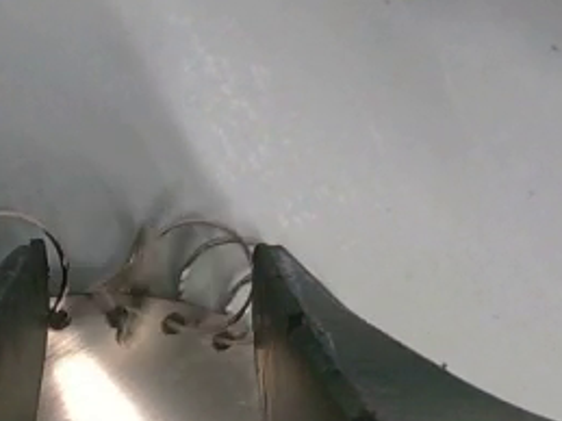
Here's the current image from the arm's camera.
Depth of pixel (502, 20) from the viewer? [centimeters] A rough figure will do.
It's 18 centimeters away.
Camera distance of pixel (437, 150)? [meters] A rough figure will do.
Looks like 0.18 meters.
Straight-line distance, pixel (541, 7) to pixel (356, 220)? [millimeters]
The distance is about 60 millimeters.
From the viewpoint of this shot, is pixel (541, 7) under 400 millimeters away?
Yep.
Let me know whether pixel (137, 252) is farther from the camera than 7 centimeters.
Yep.
